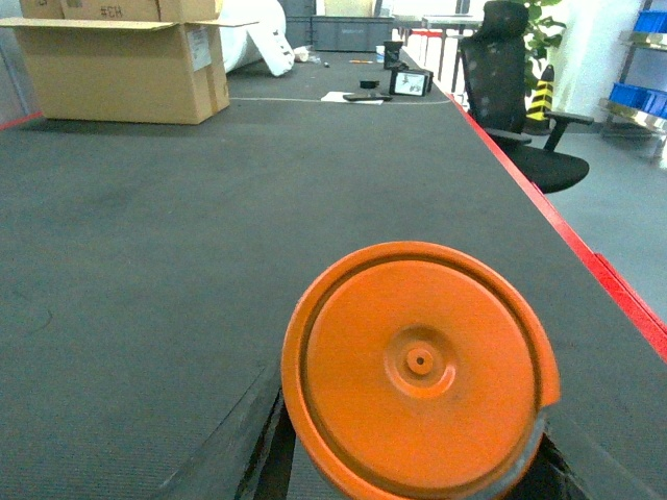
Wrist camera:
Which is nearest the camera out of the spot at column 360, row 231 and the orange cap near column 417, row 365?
The orange cap near column 417, row 365.
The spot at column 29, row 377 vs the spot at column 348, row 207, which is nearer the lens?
The spot at column 29, row 377.
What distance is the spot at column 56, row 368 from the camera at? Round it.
Approx. 39 cm.
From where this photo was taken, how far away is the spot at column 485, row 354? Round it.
Approx. 7 cm.
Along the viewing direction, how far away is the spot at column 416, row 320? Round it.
Approx. 7 cm.
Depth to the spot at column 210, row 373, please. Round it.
Approx. 39 cm.
